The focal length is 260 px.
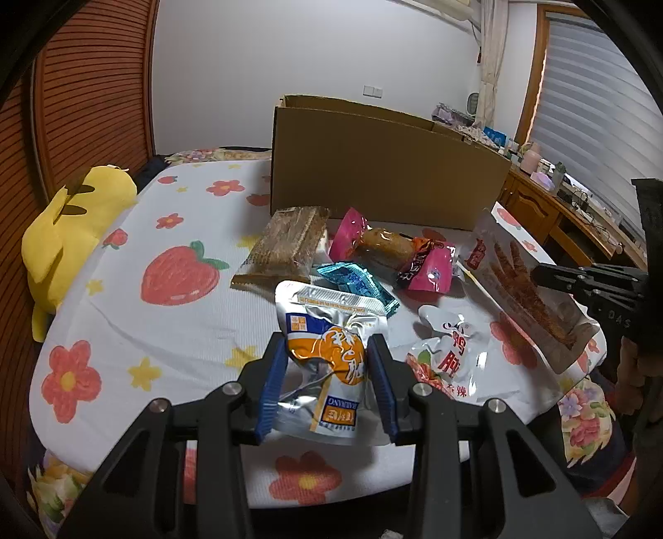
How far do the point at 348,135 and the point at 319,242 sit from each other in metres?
0.109

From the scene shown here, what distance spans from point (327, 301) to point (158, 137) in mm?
2369

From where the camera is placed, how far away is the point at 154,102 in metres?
1.346

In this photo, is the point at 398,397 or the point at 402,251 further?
the point at 402,251

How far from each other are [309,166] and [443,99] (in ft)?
8.052

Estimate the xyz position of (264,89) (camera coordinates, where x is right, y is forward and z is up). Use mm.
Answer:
(-508, 1562, 1451)

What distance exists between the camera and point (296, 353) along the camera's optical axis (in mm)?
106

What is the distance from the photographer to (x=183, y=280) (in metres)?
0.188

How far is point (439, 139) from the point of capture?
0.227m

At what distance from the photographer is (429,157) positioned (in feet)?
0.796

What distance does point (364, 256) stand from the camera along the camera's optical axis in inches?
8.77

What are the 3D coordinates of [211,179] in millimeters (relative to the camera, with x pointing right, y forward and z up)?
(-180, 340, 146)

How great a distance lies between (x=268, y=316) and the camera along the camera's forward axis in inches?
6.98

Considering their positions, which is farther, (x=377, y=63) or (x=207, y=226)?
(x=377, y=63)

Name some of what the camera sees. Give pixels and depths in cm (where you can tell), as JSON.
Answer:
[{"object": "clear-wrapped brown wafer block", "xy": [286, 245]}, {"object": "teal foil packet", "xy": [356, 282], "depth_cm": 19.2}, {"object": "white strawberry-and-flower print tabletop", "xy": [124, 315], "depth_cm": 15.0}]

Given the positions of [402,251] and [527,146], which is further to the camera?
[527,146]

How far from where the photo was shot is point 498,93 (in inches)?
55.22

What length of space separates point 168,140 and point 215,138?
434 millimetres
